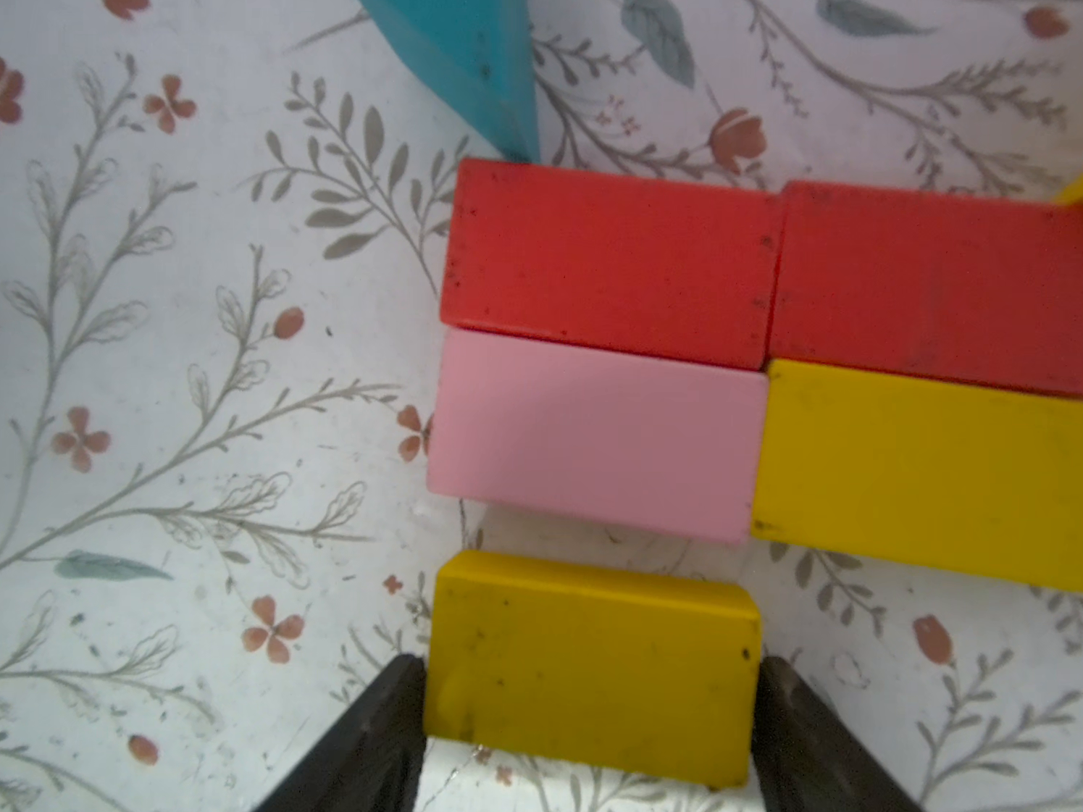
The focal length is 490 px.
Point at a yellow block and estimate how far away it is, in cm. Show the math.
Pixel: (587, 665)
Edges: (430, 647), (755, 690)
Size in pixels = sqrt((755 - 430)^2 + (690 - 647)^2) = 328 px
Real size: about 5.9 cm
Depth = focal length * real size / size in pixels = 490 * 5.9 / 328 = 8.8 cm
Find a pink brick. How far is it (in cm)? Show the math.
Pixel: (602, 435)
Edges: (435, 413), (757, 459)
Size in pixels = sqrt((757 - 435)^2 + (459 - 413)^2) = 325 px
Real size: about 6.0 cm
Depth = focal length * real size / size in pixels = 490 * 6.0 / 325 = 9.0 cm
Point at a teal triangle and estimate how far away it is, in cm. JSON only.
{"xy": [457, 34], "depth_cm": 7.7}
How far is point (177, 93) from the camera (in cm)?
11.3
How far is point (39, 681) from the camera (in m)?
0.117
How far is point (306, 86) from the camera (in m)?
0.111
